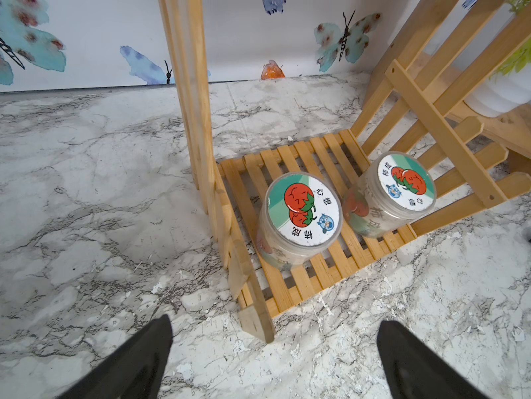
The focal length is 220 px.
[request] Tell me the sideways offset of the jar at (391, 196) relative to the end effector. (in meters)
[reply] Right by 0.133m.
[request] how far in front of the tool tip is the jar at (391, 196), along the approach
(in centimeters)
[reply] 16.7cm.
